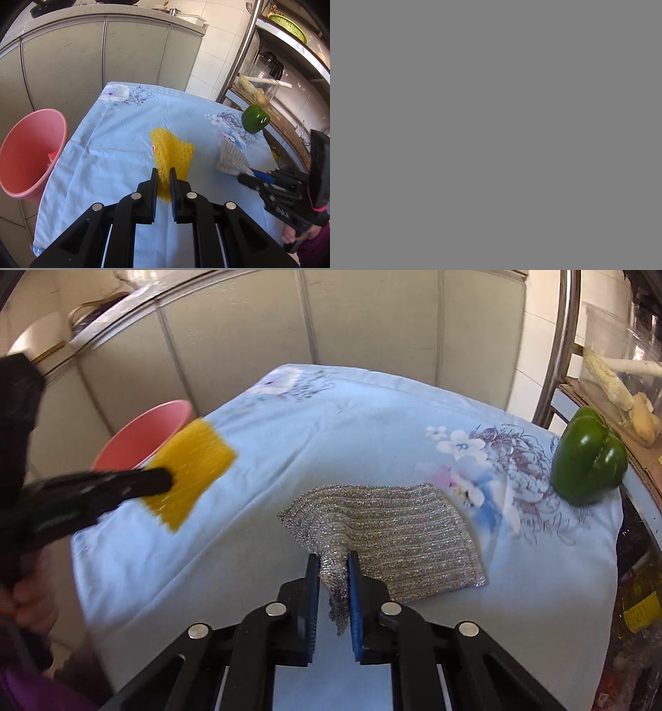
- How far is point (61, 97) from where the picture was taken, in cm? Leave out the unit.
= 43
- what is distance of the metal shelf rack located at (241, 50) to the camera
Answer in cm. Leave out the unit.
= 35
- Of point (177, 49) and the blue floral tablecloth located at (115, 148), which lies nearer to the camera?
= blue floral tablecloth located at (115, 148)
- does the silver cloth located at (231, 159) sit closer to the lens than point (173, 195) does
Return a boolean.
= False
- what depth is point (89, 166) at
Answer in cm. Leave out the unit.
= 16
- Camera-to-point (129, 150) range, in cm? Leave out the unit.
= 21
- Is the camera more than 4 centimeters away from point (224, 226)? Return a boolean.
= True
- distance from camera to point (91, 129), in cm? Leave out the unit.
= 21
